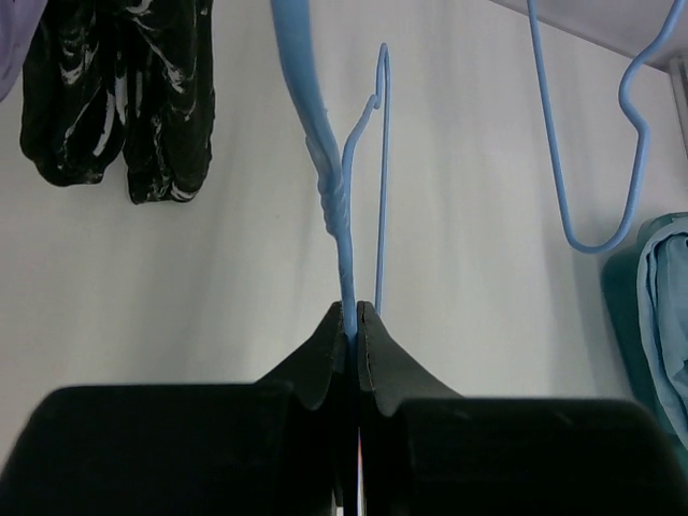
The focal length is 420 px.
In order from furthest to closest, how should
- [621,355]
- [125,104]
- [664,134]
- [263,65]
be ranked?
1. [664,134]
2. [621,355]
3. [263,65]
4. [125,104]

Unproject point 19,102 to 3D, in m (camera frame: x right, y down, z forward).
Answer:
(-0.291, -0.138, 0.366)

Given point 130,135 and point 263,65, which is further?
point 263,65

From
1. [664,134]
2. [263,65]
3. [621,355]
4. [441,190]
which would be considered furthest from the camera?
[664,134]

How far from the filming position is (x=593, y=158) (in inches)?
24.39

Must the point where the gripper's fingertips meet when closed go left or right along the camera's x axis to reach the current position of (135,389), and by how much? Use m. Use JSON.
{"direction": "left", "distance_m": 0.019}

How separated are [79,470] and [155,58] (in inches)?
9.73

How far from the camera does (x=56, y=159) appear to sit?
0.25 metres

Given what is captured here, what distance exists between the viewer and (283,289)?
41.0cm

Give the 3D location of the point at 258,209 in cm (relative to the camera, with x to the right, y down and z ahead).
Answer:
(-9.1, -5.0, 42.1)

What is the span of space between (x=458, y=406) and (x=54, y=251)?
0.41 metres

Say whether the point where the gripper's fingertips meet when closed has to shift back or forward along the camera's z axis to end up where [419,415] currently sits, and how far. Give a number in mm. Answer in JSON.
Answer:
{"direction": "back", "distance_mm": 117}

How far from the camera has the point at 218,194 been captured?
41.1cm

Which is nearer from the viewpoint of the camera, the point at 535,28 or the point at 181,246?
the point at 181,246

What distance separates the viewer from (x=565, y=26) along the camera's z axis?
68.5cm

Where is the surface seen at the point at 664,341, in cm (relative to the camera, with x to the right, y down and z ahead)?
(32.6, 8.5, 42.9)

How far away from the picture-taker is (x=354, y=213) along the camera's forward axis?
1.502 ft

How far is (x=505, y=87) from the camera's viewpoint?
590 mm

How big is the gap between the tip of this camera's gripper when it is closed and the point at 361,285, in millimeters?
291

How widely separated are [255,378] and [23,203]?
247 mm

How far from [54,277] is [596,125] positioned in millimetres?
726

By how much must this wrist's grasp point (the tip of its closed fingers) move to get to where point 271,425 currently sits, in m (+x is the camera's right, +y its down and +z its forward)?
(-0.007, -0.006, -0.116)

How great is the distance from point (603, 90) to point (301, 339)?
2.069ft

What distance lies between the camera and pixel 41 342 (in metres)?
0.33

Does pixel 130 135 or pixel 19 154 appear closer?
pixel 130 135

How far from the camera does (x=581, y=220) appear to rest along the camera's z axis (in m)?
0.58

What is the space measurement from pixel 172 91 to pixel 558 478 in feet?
0.69
